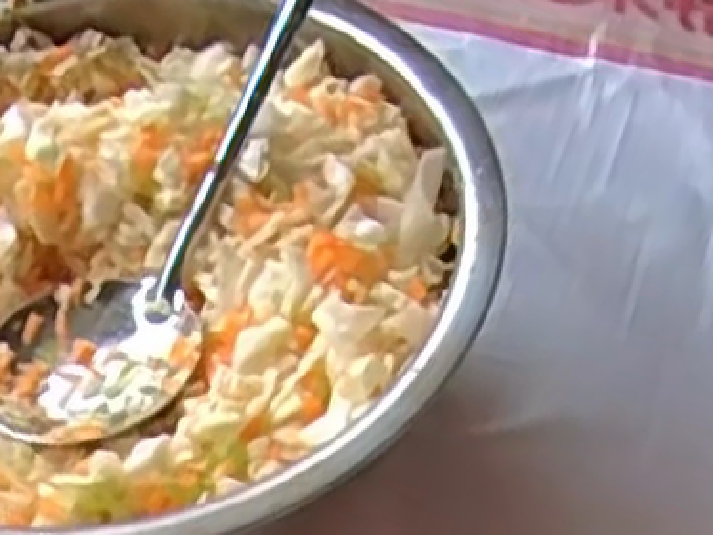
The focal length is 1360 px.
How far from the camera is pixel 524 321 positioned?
0.379 metres

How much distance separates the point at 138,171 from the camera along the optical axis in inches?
13.07

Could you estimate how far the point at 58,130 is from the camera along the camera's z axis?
351mm

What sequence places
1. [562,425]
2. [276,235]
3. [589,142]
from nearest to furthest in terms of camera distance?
1. [276,235]
2. [562,425]
3. [589,142]

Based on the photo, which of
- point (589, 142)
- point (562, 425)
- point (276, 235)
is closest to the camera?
point (276, 235)

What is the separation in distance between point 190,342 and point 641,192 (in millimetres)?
167

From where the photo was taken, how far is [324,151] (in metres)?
0.339

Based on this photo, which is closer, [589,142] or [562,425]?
[562,425]

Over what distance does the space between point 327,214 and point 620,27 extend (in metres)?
0.186

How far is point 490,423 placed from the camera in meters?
0.363

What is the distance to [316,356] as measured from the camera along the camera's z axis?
303 mm

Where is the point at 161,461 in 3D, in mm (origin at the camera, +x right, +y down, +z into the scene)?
(-40, 40, 281)

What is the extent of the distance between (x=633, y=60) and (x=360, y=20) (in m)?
0.134

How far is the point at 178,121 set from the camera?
0.336 meters

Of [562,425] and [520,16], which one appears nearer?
[562,425]

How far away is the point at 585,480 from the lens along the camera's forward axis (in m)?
0.351

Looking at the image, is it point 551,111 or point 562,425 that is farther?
point 551,111

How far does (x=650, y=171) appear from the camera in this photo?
424 mm

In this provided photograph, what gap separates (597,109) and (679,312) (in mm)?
91

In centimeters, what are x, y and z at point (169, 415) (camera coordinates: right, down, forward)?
(-4.2, 3.3, 30.5)

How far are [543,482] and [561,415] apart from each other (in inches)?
0.74

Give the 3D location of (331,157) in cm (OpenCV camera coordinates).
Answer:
(-0.6, -2.7, 33.4)

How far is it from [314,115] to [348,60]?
2.7cm
